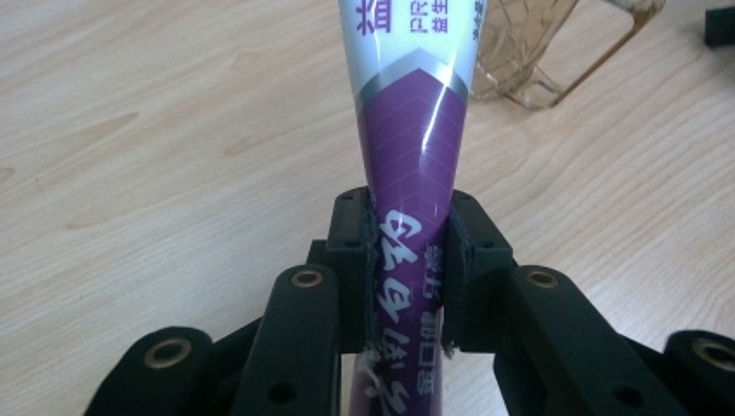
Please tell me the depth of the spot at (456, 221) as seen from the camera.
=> 84 millimetres.
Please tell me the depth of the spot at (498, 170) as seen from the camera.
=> 218 millimetres.
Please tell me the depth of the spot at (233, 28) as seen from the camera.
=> 252 millimetres.
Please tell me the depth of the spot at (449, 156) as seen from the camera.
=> 79 millimetres.
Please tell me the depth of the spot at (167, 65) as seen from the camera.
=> 240 millimetres.
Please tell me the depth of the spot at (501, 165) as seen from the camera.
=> 219 millimetres.
